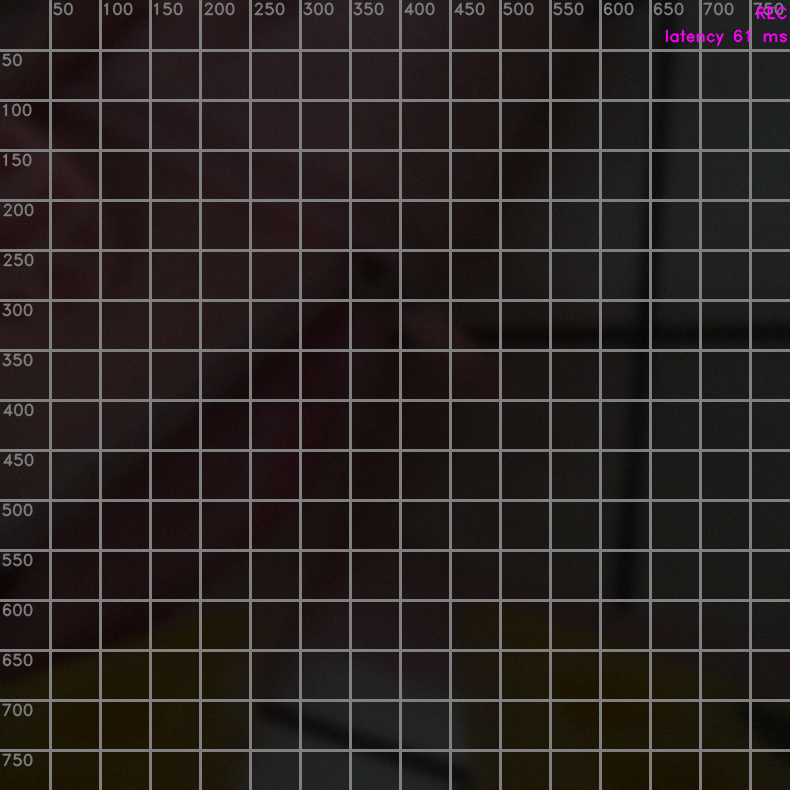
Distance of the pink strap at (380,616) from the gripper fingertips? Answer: 7.3 cm
